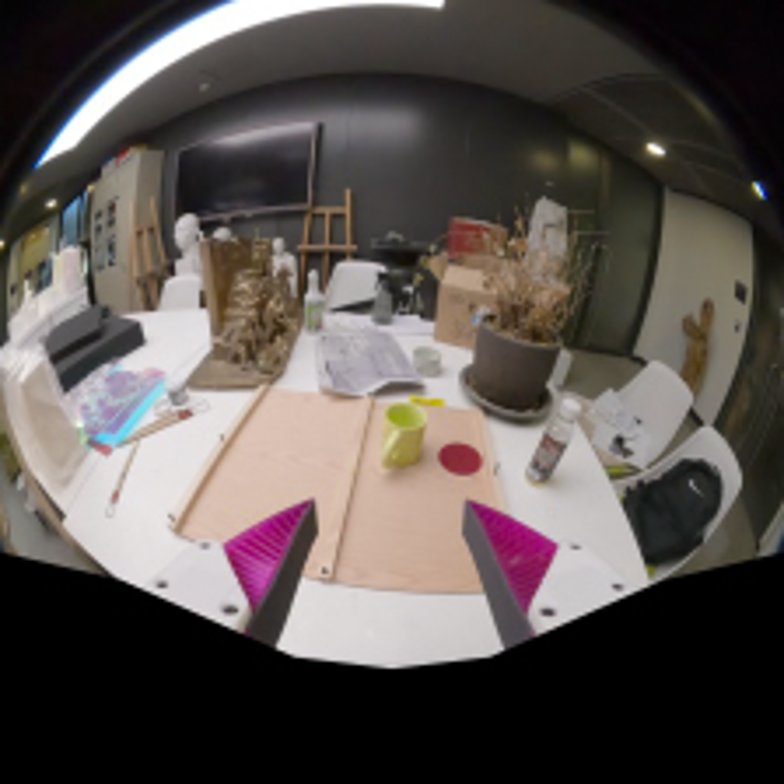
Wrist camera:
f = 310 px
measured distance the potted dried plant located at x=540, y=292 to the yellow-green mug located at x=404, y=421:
50.6 cm
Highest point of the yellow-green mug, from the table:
9.7 cm
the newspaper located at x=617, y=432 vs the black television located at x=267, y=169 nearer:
the newspaper
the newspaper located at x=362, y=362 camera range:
90.0 cm
